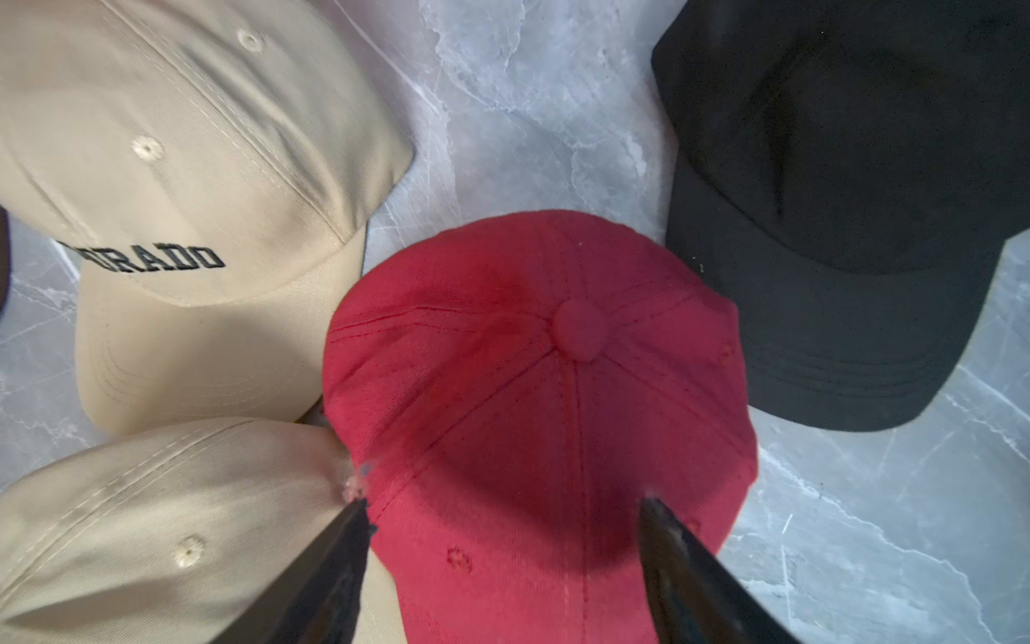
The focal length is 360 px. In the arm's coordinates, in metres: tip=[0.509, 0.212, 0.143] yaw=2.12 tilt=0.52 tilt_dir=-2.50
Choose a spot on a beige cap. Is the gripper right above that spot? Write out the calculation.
Beige cap: pixel (205, 151)
Where the gripper would land: (506, 516)
Offset right in the picture ≈ -0.131 m
Offset up in the picture ≈ 0.116 m
Picture right, in the arm's axes = (cos(yaw), sin(yaw)) = (cos(2.12), sin(2.12)) = (-0.522, 0.853)
Picture up, in the arm's axes = (-sin(yaw), cos(yaw)) = (-0.853, -0.522)
Move = offset right * picture right + offset up * picture up = -0.131 * (-0.522, 0.853) + 0.116 * (-0.853, -0.522) = (-0.031, -0.172) m
Target = tip + move = (0.509, 0.212) + (-0.031, -0.172) = (0.478, 0.040) m
Length of the move = sqrt((-0.031)^2 + (-0.172)^2) = 0.175 m
Lined up (within 0.02 m)? 0.175 >= 0.02, so no
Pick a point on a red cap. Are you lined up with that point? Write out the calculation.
Red cap: pixel (534, 365)
Where the gripper would land: (506, 516)
Offset right in the picture ≈ 0.007 m
Offset up in the picture ≈ 0.038 m
Picture right, in the arm's axes = (cos(yaw), sin(yaw)) = (cos(2.12), sin(2.12)) = (-0.522, 0.853)
Picture up, in the arm's axes = (-sin(yaw), cos(yaw)) = (-0.853, -0.522)
Move = offset right * picture right + offset up * picture up = 0.007 * (-0.522, 0.853) + 0.038 * (-0.853, -0.522) = (-0.036, -0.014) m
Target = tip + move = (0.509, 0.212) + (-0.036, -0.014) = (0.473, 0.198) m
Length of the move = sqrt((-0.036)^2 + (-0.014)^2) = 0.039 m
Lined up (within 0.02 m)? 0.039 >= 0.02, so no
